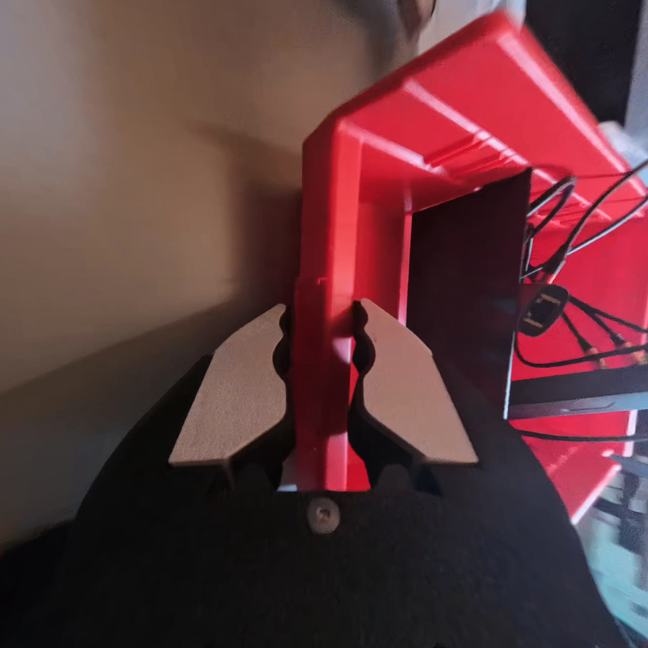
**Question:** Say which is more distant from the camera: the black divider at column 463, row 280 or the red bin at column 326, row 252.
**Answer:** It would be the black divider.

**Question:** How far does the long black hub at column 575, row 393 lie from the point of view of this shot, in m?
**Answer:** 0.213 meters.

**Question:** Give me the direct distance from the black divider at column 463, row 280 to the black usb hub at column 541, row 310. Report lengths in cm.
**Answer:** Around 4.2 centimeters.

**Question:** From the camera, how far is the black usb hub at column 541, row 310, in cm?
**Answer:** Around 14.2 centimeters.

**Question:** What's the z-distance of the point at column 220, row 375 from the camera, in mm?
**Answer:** It's 85 millimeters away.

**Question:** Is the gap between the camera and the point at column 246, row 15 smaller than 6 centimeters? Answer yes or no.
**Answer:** no

